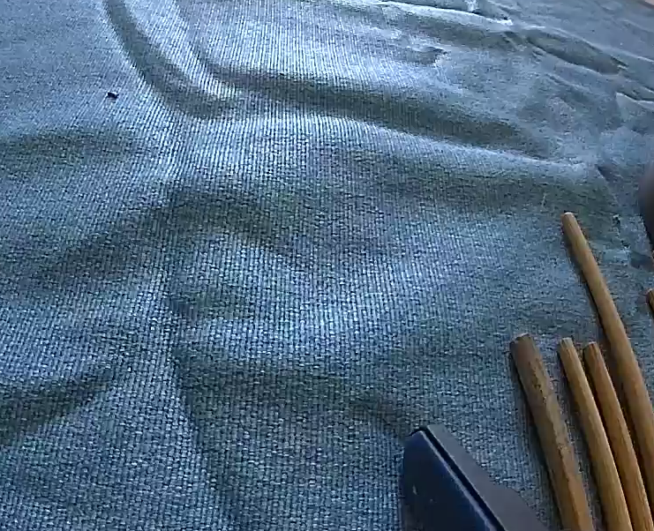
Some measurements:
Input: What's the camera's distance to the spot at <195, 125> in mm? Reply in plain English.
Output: The depth of the spot at <195, 125> is 172 millimetres.
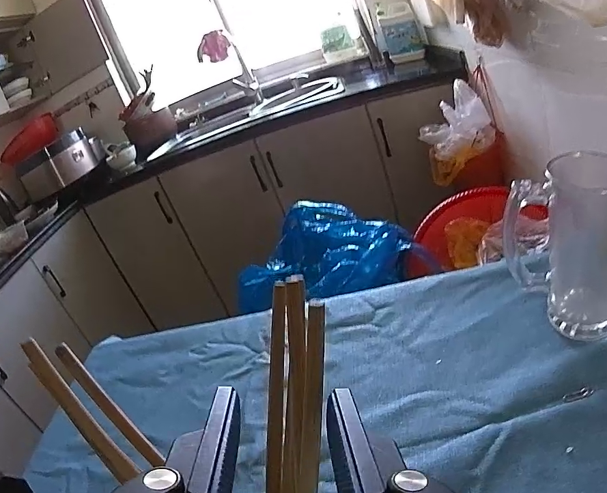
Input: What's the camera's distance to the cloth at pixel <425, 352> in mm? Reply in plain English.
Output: The depth of the cloth at pixel <425, 352> is 381 millimetres.
